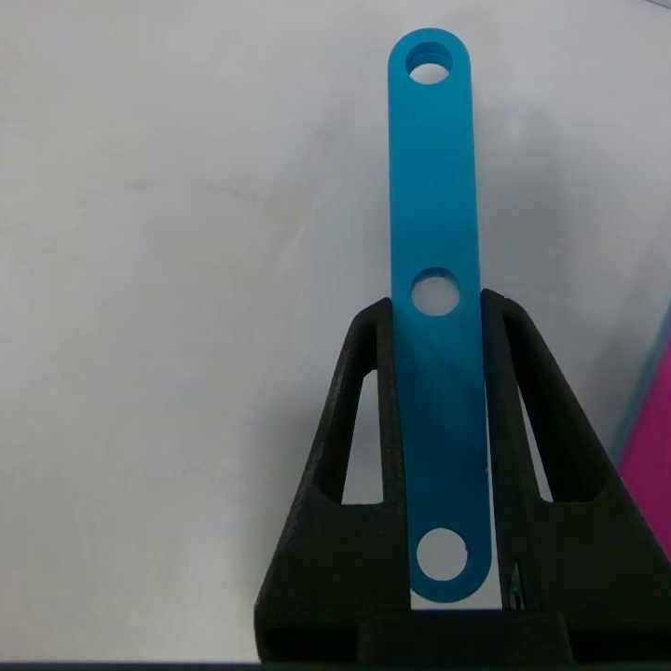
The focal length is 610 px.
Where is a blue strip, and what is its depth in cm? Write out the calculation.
Position in the image: (432, 185)
Opposite edges: (394, 318), (480, 313)
Apparent size = sqrt((480 - 394)**2 + (318 - 313)**2) = 86 px
Actual size ~ 1.8 cm
Depth = focal length * actual size / apparent size = 610 * 1.8 / 86 = 12.8 cm
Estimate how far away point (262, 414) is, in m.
0.15
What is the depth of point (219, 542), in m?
0.14
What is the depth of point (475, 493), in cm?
12.3
